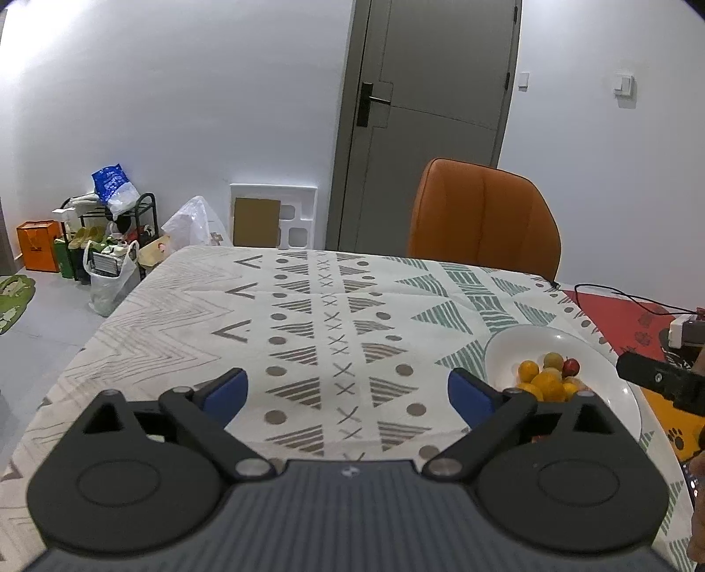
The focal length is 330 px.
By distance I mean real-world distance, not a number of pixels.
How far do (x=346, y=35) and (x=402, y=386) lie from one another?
1621 mm

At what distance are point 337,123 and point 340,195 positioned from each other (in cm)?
37.8

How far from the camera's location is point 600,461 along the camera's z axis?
0.161 feet

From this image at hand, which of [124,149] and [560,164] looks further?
[124,149]

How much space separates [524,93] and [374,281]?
1.54 meters

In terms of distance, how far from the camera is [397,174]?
5.294 ft

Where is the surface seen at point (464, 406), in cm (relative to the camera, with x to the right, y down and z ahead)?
(4.7, 4.6, 12.3)

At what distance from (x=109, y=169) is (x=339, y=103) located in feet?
4.18

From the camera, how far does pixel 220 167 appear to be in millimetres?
1518

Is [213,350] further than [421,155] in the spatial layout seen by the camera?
No

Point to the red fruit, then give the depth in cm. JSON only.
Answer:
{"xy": [570, 365], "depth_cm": 31.1}

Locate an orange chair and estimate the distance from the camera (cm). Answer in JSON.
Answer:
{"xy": [482, 219], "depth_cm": 79.7}

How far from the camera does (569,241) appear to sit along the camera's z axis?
1.07m

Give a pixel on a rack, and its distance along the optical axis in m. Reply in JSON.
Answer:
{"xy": [155, 213], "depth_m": 1.562}

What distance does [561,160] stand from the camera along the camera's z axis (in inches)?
42.57

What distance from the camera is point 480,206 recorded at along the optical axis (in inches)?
30.79

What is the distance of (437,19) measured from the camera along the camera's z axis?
3.851 ft

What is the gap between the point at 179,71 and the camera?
1.22 m

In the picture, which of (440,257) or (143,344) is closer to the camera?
(143,344)

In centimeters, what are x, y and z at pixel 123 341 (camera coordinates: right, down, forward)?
(-24.5, 5.2, 29.1)
